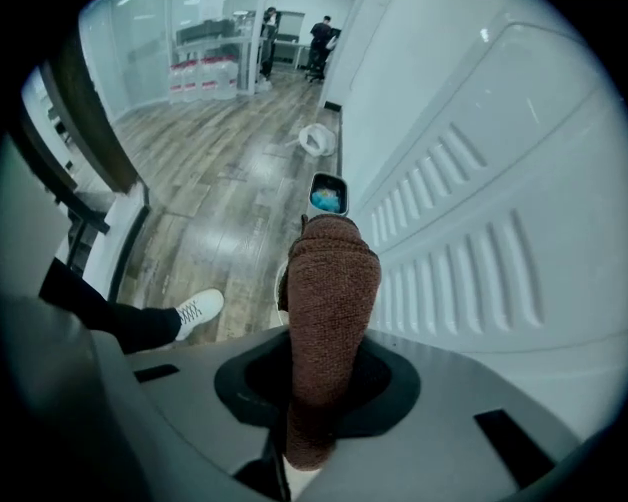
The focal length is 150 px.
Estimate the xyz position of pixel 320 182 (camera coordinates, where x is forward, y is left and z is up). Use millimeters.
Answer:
(723, -32, 347)

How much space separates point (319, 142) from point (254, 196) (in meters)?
0.72

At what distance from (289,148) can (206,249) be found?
0.92 metres

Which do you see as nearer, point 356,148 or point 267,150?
point 356,148

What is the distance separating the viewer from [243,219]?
28.64 inches

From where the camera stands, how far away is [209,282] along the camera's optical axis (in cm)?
58.4

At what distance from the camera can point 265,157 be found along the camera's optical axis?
0.93m

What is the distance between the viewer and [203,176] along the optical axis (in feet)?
2.51

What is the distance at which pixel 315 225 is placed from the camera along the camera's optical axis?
0.10 meters

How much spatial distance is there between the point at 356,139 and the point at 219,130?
3.743 feet

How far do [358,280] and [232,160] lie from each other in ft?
3.79

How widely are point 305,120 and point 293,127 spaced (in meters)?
0.24

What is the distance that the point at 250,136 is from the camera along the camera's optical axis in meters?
0.99

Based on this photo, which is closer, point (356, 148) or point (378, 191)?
point (378, 191)

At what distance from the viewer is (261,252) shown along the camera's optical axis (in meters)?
0.69

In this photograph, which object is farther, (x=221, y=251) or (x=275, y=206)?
(x=275, y=206)

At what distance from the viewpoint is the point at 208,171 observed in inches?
30.95

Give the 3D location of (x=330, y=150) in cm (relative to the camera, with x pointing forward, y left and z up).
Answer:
(106.4, -12.7, 80.1)

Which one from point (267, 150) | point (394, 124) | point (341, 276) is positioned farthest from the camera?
point (267, 150)

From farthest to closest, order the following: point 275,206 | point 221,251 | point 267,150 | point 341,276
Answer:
point 267,150, point 275,206, point 221,251, point 341,276

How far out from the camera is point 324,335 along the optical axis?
0.07 meters

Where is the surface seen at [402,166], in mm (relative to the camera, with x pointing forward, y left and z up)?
(318, -223, 215)

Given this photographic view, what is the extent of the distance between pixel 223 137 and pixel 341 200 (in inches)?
43.51
